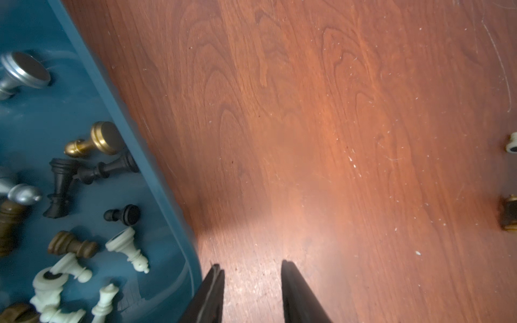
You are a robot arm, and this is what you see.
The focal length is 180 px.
In the pointing direction, the distance still to close between the jaws and the white pawn at x=67, y=266 is 2.7cm.
The lateral shift required before the jaws line up with the white pawn at x=67, y=266 is 14.3cm left.
As shown by the wrist cam, the gripper reaches the white pawn at x=67, y=266 in aim by moving down.
